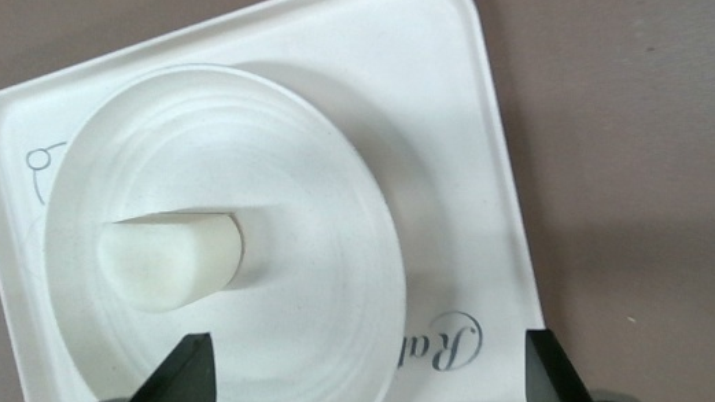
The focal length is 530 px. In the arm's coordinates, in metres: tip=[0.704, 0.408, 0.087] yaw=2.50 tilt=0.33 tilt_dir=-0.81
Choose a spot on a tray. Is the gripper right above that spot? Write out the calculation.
Tray: pixel (430, 63)
Spot straight below the gripper: (437, 267)
Offset right in the picture ≈ -0.002 m
Offset up in the picture ≈ 0.092 m
Picture right, in the arm's axes = (cos(yaw), sin(yaw)) = (cos(2.50), sin(2.50)) = (-0.801, 0.598)
Picture up, in the arm's axes = (-sin(yaw), cos(yaw)) = (-0.598, -0.801)
Move = offset right * picture right + offset up * picture up = -0.002 * (-0.801, 0.598) + 0.092 * (-0.598, -0.801) = (-0.053, -0.075) m
Target = tip + move = (0.704, 0.408) + (-0.053, -0.075) = (0.651, 0.333) m
Distance to move = sqrt((-0.053)^2 + (-0.075)^2) = 0.092 m
Lined up (within 0.02 m)? 0.092 >= 0.02, so no
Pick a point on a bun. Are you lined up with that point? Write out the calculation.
Bun: pixel (169, 258)
Spot straight below the gripper: (437, 267)
Offset right in the picture ≈ -0.115 m
Offset up in the picture ≈ 0.007 m
Picture right, in the arm's axes = (cos(yaw), sin(yaw)) = (cos(2.50), sin(2.50)) = (-0.801, 0.598)
Picture up, in the arm's axes = (-sin(yaw), cos(yaw)) = (-0.598, -0.801)
Move = offset right * picture right + offset up * picture up = -0.115 * (-0.801, 0.598) + 0.007 * (-0.598, -0.801) = (0.088, -0.074) m
Target = tip + move = (0.704, 0.408) + (0.088, -0.074) = (0.792, 0.334) m
Distance to move = sqrt(0.088^2 + (-0.074)^2) = 0.115 m
Lined up (within 0.02 m)? 0.115 >= 0.02, so no
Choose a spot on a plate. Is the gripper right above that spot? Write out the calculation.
Plate: pixel (306, 214)
Spot straight below the gripper: (437, 267)
Offset right in the picture ≈ -0.065 m
Offset up in the picture ≈ 0.022 m
Picture right, in the arm's axes = (cos(yaw), sin(yaw)) = (cos(2.50), sin(2.50)) = (-0.801, 0.598)
Picture up, in the arm's axes = (-sin(yaw), cos(yaw)) = (-0.598, -0.801)
Move = offset right * picture right + offset up * picture up = -0.065 * (-0.801, 0.598) + 0.022 * (-0.598, -0.801) = (0.039, -0.056) m
Target = tip + move = (0.704, 0.408) + (0.039, -0.056) = (0.743, 0.352) m
Distance to move = sqrt(0.039^2 + (-0.056)^2) = 0.068 m
Lined up (within 0.02 m)? 0.068 >= 0.02, so no
